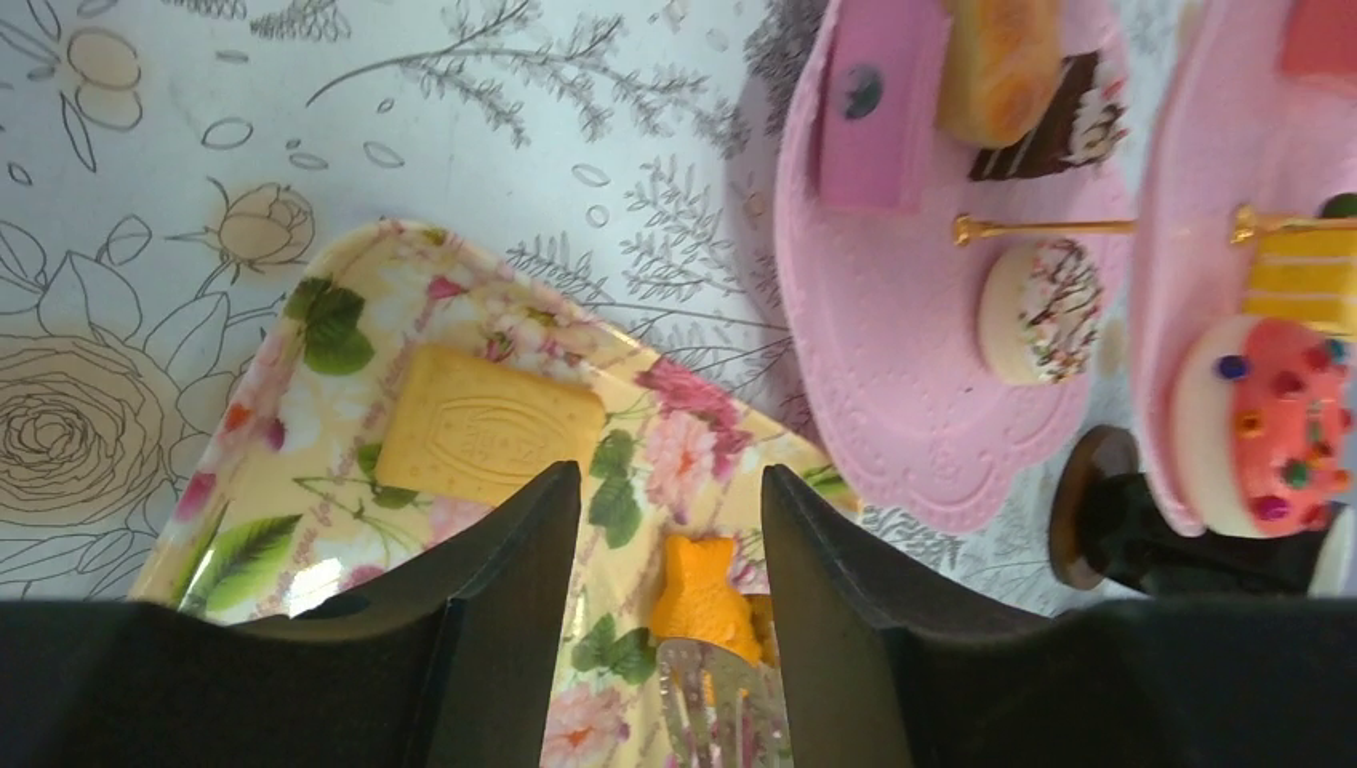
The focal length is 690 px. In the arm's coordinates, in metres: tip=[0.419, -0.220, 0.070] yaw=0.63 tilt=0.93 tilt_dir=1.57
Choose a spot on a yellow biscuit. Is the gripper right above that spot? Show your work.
Yellow biscuit: pixel (487, 420)
Where the gripper would land: (562, 436)
Error right in the picture ≈ -0.021 m
Error up in the picture ≈ 0.008 m
Picture right, in the arm's axes = (cos(yaw), sin(yaw)) = (cos(0.63), sin(0.63)) = (0.808, 0.589)
Picture up, in the arm's axes = (-sin(yaw), cos(yaw)) = (-0.589, 0.808)
Move = error right × picture right + error up × picture up = -0.021 × (0.808, 0.589) + 0.008 × (-0.589, 0.808) = (-0.022, -0.006) m
Target = tip + move = (0.419, -0.220) + (-0.022, -0.006) = (0.397, -0.226) m
Length of the move = √((-0.022)² + (-0.006)²) = 0.023 m
Lined up (within 0.02 m)? 0.023 ≥ 0.02, so no
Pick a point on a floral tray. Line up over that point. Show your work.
Floral tray: pixel (290, 528)
Where the gripper would land: (562, 436)
Error right in the picture ≈ -0.065 m
Error up in the picture ≈ -0.014 m
Picture right, in the arm's axes = (cos(yaw), sin(yaw)) = (cos(0.63), sin(0.63)) = (0.808, 0.589)
Picture up, in the arm's axes = (-sin(yaw), cos(yaw)) = (-0.589, 0.808)
Move = error right × picture right + error up × picture up = -0.065 × (0.808, 0.589) + (-0.014) × (-0.589, 0.808) = (-0.044, -0.050) m
Target = tip + move = (0.419, -0.220) + (-0.044, -0.050) = (0.375, -0.270) m
Length of the move = √((-0.044)² + (-0.050)²) = 0.067 m
Lined up before moving (within 0.02 m)? 0.067 ≥ 0.02, so no
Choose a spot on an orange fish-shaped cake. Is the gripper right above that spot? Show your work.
Orange fish-shaped cake: pixel (700, 612)
Where the gripper would land: (562, 436)
Error right in the picture ≈ 0.048 m
Error up in the picture ≈ -0.066 m
Picture right, in the arm's axes = (cos(yaw), sin(yaw)) = (cos(0.63), sin(0.63)) = (0.808, 0.589)
Picture up, in the arm's axes = (-sin(yaw), cos(yaw)) = (-0.589, 0.808)
Move = error right × picture right + error up × picture up = 0.048 × (0.808, 0.589) + (-0.066) × (-0.589, 0.808) = (0.078, -0.025) m
Target = tip + move = (0.419, -0.220) + (0.078, -0.025) = (0.497, -0.245) m
Length of the move = √(0.078² + (-0.025)²) = 0.082 m
Lined up (within 0.02 m)? 0.082 ≥ 0.02, so no
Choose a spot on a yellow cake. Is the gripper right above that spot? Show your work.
Yellow cake: pixel (1303, 276)
Where the gripper would land: (562, 436)
Error right in the picture ≈ 0.207 m
Error up in the picture ≈ 0.045 m
Picture right, in the arm's axes = (cos(yaw), sin(yaw)) = (cos(0.63), sin(0.63)) = (0.808, 0.589)
Picture up, in the arm's axes = (-sin(yaw), cos(yaw)) = (-0.589, 0.808)
Move = error right × picture right + error up × picture up = 0.207 × (0.808, 0.589) + 0.045 × (-0.589, 0.808) = (0.141, 0.158) m
Target = tip + move = (0.419, -0.220) + (0.141, 0.158) = (0.560, -0.062) m
Length of the move = √(0.141² + 0.158²) = 0.212 m
Lined up (within 0.02 m)? 0.212 ≥ 0.02, so no
